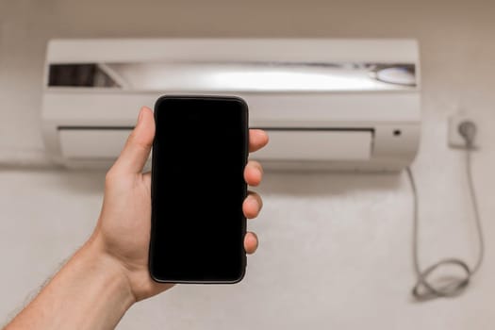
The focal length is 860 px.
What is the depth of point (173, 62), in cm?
86.1
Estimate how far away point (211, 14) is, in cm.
95.6
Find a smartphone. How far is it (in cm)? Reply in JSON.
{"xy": [198, 189], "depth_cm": 65.5}
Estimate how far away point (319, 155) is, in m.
0.872
